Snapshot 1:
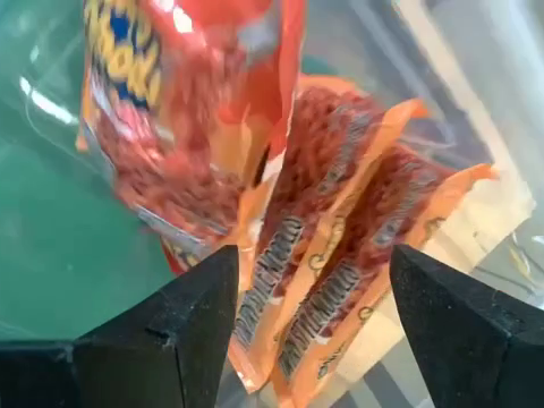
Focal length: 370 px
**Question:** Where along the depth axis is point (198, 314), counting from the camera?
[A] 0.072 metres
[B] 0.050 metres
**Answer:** A

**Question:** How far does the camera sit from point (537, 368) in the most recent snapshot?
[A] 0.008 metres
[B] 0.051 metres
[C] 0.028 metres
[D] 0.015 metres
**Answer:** B

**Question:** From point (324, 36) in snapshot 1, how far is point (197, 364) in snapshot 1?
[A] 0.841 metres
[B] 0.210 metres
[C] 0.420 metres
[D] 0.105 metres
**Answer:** B

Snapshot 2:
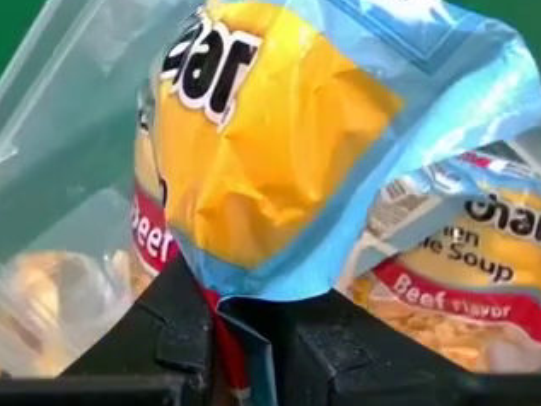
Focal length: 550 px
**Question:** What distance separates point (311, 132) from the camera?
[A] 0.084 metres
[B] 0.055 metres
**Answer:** A

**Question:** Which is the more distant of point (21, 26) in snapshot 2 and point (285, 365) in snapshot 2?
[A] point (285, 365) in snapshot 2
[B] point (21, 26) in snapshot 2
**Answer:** B

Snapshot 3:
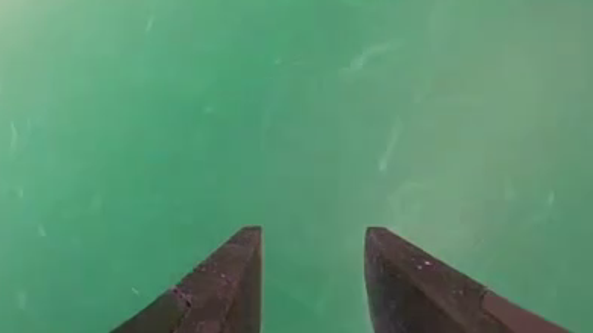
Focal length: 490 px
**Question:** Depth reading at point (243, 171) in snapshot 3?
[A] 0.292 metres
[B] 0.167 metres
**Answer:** A

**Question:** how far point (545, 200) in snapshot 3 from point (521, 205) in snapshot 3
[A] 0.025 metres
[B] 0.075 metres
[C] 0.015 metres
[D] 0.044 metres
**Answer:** C

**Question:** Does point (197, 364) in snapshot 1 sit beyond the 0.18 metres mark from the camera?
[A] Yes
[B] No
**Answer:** B

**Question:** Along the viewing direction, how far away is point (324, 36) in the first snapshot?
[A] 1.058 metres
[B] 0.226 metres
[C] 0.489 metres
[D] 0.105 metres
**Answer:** B

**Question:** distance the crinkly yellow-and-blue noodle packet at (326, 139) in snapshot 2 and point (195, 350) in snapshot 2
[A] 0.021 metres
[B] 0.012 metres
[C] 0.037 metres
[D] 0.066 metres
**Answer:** C

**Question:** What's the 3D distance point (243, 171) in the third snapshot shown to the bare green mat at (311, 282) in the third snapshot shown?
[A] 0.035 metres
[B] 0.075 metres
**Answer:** B

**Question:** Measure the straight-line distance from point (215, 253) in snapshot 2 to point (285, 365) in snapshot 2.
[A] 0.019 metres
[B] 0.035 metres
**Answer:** A

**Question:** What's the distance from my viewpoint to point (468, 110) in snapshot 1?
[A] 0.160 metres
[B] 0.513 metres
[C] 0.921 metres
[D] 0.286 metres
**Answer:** D

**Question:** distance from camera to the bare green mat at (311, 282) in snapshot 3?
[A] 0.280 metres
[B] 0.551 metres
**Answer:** A

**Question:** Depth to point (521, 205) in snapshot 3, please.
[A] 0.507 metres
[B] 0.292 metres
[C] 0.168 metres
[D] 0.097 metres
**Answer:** B

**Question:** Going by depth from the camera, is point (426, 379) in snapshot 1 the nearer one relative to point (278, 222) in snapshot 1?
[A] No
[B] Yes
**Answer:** B

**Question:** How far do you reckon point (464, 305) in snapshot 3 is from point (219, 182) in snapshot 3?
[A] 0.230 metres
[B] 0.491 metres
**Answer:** A

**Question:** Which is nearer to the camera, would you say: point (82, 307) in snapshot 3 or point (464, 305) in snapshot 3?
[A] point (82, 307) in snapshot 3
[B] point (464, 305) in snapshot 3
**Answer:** B

